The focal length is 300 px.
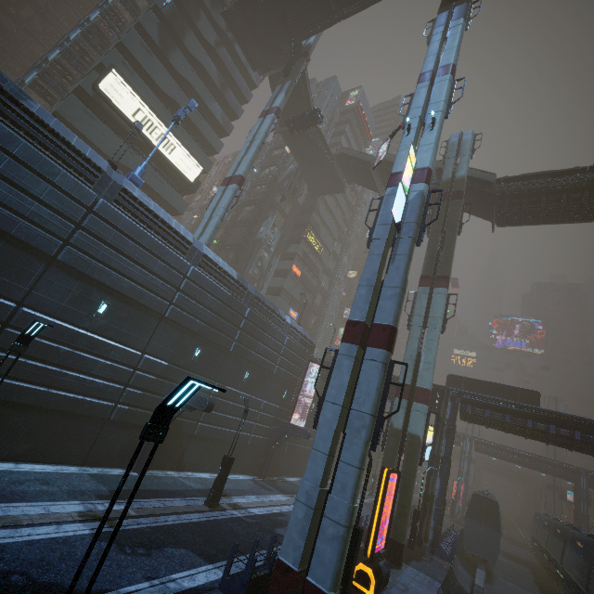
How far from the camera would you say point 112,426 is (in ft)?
52.1

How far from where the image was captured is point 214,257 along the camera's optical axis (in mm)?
21266

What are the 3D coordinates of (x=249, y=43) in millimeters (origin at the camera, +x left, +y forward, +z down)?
(5356, 33281, -28445)

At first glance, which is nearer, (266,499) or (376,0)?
(266,499)

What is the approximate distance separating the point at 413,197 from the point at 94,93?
2637 centimetres

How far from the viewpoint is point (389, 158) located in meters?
35.5

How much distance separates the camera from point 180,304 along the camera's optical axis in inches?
725

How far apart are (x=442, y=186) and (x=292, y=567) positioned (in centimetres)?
2984

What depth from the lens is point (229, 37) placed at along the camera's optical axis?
112 feet

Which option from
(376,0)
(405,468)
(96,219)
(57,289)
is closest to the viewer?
(57,289)

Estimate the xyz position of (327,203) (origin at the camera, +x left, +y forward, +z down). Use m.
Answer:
(-5.15, 50.69, -15.92)

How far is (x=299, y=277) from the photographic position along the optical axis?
1786 inches

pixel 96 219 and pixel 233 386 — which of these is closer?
pixel 96 219

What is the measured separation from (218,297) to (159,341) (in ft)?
16.0

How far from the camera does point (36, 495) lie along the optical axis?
35.8 ft

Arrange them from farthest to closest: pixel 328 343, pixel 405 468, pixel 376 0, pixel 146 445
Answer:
pixel 328 343
pixel 376 0
pixel 405 468
pixel 146 445

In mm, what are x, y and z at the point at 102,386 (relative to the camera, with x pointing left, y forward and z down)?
(9907, 15133, 4563)

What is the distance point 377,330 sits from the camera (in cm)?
1238

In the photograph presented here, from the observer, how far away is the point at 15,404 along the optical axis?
1261 cm

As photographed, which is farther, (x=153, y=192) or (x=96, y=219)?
(x=153, y=192)

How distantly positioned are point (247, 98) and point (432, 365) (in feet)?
122

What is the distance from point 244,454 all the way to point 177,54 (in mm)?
37880

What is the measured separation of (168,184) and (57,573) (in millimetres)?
30649
